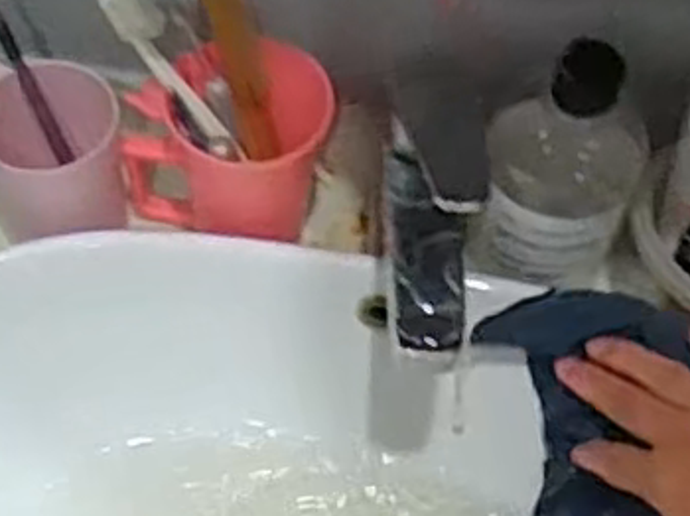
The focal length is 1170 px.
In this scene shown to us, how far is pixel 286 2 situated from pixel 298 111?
5.8 cm

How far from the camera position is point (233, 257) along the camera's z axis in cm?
63.7

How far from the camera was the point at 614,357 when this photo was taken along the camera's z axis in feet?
1.899

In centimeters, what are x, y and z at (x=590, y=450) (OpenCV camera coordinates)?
(12.0, 9.5, 58.5)

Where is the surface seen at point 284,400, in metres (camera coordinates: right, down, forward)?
(-0.033, 0.079, 0.639)

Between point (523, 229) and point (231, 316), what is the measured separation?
162 mm

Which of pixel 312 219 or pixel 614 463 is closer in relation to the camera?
pixel 614 463

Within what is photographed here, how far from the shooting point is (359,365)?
2.104 ft

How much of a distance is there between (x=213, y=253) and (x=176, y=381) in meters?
0.073

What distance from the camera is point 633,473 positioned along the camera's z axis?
1.820 ft

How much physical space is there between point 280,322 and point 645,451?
0.203m

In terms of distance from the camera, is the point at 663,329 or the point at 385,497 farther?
the point at 385,497

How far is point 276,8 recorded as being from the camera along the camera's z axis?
625 millimetres

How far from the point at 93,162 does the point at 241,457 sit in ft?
0.604

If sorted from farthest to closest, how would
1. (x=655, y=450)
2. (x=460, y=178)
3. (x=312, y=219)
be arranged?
(x=312, y=219) > (x=460, y=178) > (x=655, y=450)

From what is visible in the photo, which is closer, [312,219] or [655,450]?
[655,450]

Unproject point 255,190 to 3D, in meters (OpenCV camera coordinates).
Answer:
(-0.046, -0.035, 0.597)

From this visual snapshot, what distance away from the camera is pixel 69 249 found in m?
0.605

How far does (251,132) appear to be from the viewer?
62.1 cm

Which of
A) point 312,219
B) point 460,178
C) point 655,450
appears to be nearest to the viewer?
point 655,450

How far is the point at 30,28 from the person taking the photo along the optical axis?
0.671m

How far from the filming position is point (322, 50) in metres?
0.622

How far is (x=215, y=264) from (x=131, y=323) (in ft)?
0.185
